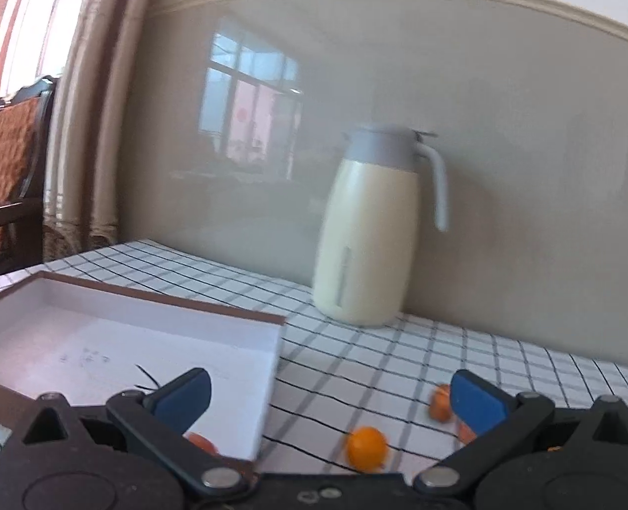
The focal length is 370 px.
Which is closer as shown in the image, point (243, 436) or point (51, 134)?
point (243, 436)

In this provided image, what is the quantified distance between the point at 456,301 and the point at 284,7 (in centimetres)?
61.2

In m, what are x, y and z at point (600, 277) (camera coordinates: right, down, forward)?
(0.446, 0.026, 0.453)

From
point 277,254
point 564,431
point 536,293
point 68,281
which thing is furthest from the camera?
point 277,254

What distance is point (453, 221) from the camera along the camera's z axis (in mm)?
536

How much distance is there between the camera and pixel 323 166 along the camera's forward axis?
603 mm

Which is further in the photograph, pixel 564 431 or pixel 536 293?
pixel 536 293

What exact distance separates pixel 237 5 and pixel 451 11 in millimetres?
413

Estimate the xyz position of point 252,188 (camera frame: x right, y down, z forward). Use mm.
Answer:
(-112, -122, 660)

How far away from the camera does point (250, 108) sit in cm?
63.9

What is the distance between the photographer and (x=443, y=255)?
1.803ft

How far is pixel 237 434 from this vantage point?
10.33 inches

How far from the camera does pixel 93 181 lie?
2.331ft

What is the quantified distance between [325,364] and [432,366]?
13.2 cm

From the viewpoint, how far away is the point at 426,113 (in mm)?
527

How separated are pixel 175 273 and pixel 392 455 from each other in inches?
18.07

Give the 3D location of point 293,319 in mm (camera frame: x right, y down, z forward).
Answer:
(-28, 86, 495)

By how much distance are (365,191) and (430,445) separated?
0.310 metres

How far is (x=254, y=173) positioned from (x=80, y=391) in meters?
0.482

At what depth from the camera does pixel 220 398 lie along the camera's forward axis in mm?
302

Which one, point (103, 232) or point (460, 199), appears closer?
point (460, 199)

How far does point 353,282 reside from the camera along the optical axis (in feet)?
1.570

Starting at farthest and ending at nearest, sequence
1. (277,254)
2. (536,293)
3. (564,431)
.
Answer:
(277,254), (536,293), (564,431)
